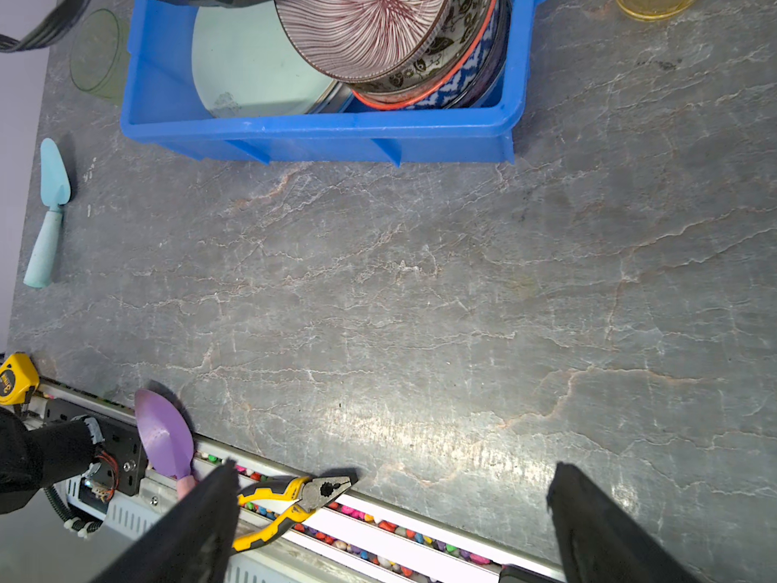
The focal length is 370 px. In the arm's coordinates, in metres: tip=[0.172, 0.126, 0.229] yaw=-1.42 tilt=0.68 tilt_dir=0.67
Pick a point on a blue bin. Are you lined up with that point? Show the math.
Blue bin: pixel (444, 129)
Going straight down, the gripper lands at: (492, 371)
Error right in the picture: about -0.013 m
Error up in the picture: about 0.150 m
Picture right, in the arm's axes = (cos(yaw), sin(yaw)) = (cos(-1.42), sin(-1.42)) = (0.150, -0.989)
Picture up, in the arm's axes = (-sin(yaw), cos(yaw)) = (0.989, 0.150)
Move = error right * picture right + error up * picture up = -0.013 * (0.150, -0.989) + 0.150 * (0.989, 0.150) = (0.146, 0.035) m
New position = tip + move = (0.172, 0.126) + (0.146, 0.035) = (0.318, 0.161) m
Distance to move = sqrt(0.146^2 + 0.035^2) = 0.150 m
Lined up (within 0.02 m)? 0.150 >= 0.02, so no
